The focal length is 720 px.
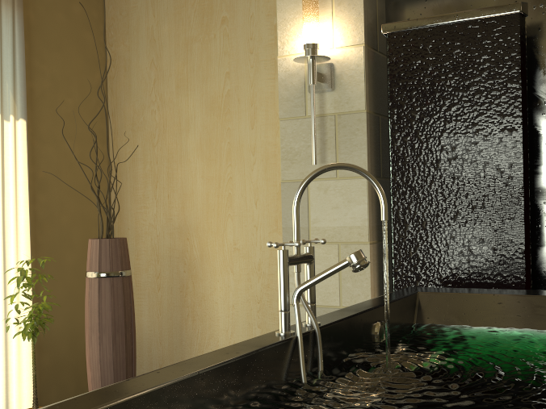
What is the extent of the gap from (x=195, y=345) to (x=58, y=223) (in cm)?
107

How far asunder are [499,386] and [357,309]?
0.68 m

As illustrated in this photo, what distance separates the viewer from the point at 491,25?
311 centimetres

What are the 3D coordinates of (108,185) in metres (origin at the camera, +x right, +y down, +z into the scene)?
(-0.82, -0.10, 3.59)

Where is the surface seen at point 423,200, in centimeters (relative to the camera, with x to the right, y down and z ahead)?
(68, -2, 325)

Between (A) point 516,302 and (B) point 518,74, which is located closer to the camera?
(A) point 516,302

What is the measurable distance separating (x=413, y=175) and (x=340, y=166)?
138 centimetres

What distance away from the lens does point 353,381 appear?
1823 millimetres

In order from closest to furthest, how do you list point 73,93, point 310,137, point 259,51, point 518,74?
1. point 518,74
2. point 310,137
3. point 259,51
4. point 73,93

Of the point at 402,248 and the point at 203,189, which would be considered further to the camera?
the point at 203,189

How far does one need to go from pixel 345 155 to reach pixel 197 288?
1342mm

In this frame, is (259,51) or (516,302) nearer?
(516,302)

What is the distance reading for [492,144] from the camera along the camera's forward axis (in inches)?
122

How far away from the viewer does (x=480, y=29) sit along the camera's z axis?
3133mm

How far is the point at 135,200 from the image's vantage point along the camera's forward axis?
4438 millimetres

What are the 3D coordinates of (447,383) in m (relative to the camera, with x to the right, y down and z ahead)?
(0.43, 0.44, 1.77)

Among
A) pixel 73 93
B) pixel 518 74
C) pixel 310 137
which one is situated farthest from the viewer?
pixel 73 93

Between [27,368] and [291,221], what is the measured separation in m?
1.66

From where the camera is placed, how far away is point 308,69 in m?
3.38

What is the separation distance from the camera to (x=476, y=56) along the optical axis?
3.14m

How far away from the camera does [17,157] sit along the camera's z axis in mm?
3833

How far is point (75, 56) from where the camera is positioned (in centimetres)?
431

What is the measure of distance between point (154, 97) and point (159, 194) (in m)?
0.59
